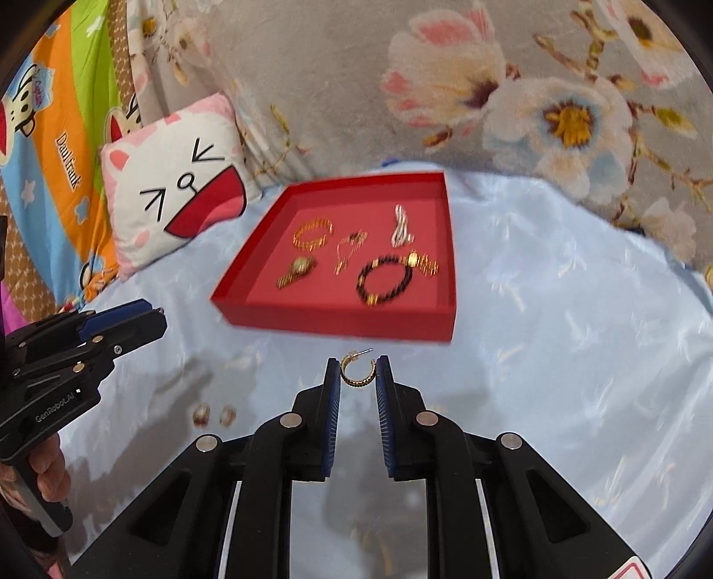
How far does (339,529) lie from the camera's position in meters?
0.14

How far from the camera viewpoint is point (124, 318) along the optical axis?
0.436 ft

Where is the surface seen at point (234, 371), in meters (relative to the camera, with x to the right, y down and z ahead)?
(-0.123, 0.071, 0.249)

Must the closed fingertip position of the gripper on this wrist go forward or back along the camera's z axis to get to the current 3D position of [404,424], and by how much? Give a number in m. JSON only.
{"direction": "back", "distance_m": 0.050}

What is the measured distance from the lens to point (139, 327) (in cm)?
12.2

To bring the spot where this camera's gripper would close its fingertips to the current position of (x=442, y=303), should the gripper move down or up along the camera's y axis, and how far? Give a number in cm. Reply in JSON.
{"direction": "up", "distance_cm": 3.3}

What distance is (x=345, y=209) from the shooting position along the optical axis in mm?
406

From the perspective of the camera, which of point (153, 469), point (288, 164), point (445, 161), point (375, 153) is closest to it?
point (153, 469)

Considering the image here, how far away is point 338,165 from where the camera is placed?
469 mm

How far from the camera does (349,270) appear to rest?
1.048ft

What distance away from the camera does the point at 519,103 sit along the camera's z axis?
23.2 centimetres

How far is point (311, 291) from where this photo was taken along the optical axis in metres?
0.31

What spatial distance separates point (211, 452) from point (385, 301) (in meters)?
0.23

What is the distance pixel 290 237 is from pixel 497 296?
0.29 meters

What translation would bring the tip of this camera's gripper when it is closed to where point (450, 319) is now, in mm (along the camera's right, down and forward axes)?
(71, -21, 77)

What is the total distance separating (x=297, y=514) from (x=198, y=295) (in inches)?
12.56

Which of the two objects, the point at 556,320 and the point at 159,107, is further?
the point at 159,107

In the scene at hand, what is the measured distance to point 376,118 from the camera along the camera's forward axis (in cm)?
36.1

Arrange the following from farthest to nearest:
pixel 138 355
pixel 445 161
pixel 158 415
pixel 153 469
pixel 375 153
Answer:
1. pixel 375 153
2. pixel 445 161
3. pixel 138 355
4. pixel 158 415
5. pixel 153 469

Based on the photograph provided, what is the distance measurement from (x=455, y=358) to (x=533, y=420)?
8.8 centimetres

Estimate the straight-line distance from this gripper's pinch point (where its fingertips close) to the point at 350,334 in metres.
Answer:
0.12

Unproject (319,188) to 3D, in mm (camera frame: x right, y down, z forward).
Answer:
(-60, -173, 401)

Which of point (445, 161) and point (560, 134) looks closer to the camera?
point (560, 134)

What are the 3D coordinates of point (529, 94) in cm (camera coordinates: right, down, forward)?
(20.6, -24.8, 21.4)

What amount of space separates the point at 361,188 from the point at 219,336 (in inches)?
11.18

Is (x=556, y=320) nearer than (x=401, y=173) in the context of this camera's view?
Yes

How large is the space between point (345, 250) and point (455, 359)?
0.632 ft
